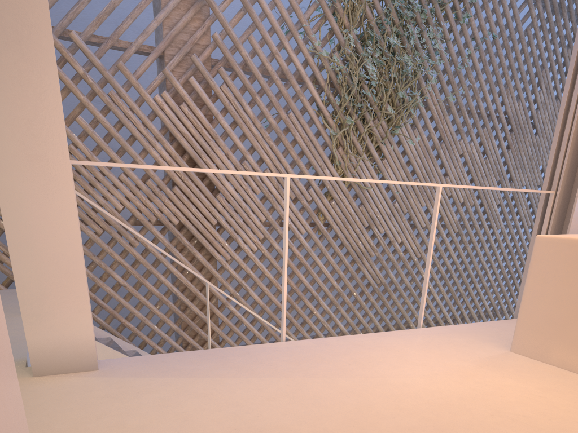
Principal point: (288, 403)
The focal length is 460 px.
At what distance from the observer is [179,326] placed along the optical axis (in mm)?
2836

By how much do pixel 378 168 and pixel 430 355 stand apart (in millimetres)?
2248

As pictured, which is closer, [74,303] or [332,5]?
[74,303]

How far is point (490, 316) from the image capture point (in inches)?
167

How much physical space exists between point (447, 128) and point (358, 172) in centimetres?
83

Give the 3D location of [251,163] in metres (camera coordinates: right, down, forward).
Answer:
(-0.21, -1.34, 2.60)

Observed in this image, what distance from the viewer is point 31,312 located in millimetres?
1077

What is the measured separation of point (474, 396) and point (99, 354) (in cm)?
154

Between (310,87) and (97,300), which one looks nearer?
(97,300)

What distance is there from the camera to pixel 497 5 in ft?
10.2

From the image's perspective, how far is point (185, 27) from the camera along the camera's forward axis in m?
2.29

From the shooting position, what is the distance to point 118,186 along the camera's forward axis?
7.52ft

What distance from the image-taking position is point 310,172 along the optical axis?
14.0 feet

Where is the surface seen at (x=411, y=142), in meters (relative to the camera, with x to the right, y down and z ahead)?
(0.76, -1.62, 2.88)

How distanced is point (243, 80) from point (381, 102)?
0.93 m

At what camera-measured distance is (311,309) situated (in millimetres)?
3164

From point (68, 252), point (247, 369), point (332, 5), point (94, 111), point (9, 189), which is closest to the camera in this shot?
point (9, 189)

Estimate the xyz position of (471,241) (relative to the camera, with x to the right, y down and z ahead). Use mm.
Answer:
(1509, -1340, 3851)

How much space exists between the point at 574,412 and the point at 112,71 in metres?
2.42

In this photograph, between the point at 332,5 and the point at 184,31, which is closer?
the point at 184,31

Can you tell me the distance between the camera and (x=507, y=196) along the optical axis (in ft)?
12.5

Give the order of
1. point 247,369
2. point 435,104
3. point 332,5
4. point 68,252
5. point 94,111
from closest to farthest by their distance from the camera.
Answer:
point 68,252, point 247,369, point 94,111, point 332,5, point 435,104

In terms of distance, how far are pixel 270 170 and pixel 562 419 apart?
234cm
